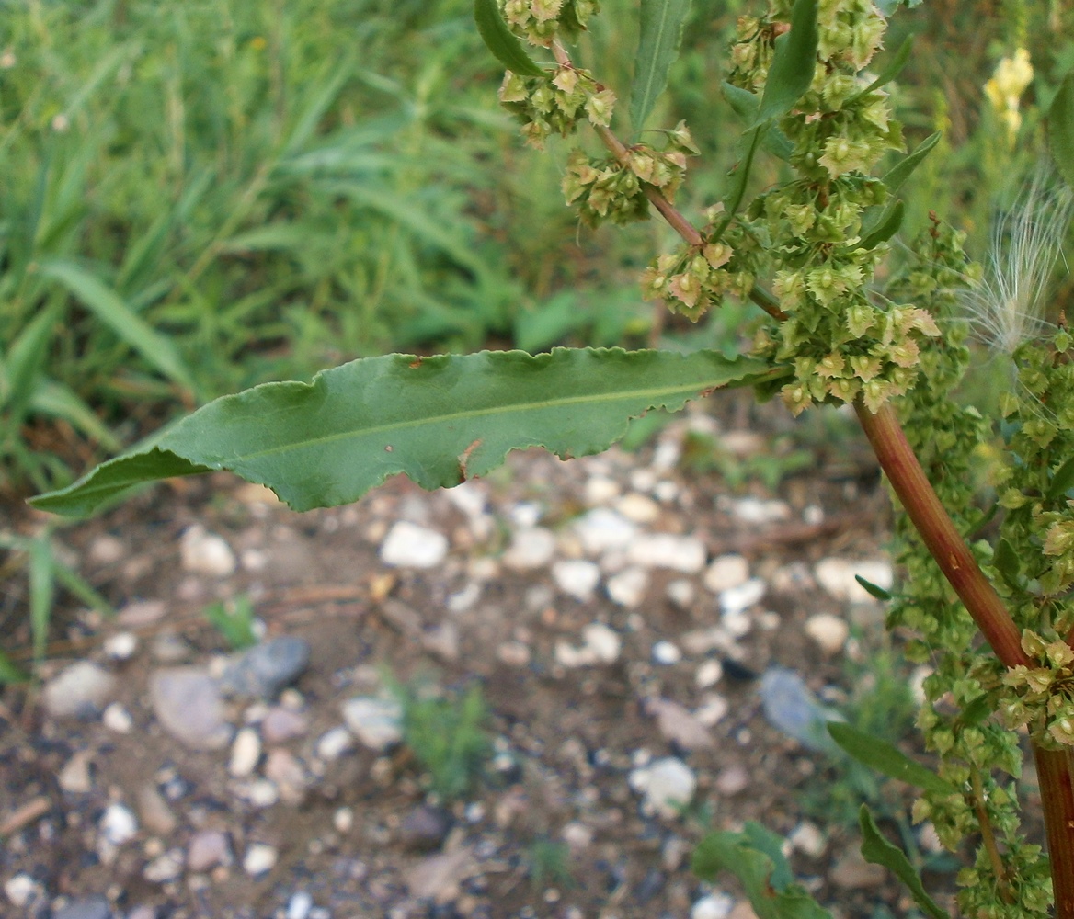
Determine the physical width of the green leaf at (414, 423). Tell me briefly.
Approximately 0.9 inches.
In three-dimensional space, how far apart are the pebble at (267, 668) and the flower cluster at (626, 178)? Tell me briefly.
My estimate is 14.3 inches.
Seen from the camera, which is farther off, the plant stem at (940, 533) or the pebble at (267, 668)? Tell me briefly.
It's the pebble.
From end to end, how long is the white rock at (668, 552)? Tell me briefly.
Roughly 1.2 inches at its longest.
I'd like to know the width of the plant stem at (940, 533). Tell me briefly.
Probably around 0.2 inches.
Decide: the green leaf at (414, 423) or the flower cluster at (626, 178), larger in actual size. Tell me briefly.
The green leaf comes out bigger.
Next, the distance between the white rock at (668, 552) and the green leaf at (414, 423). Tell me briefly.
I get 14.8 inches.
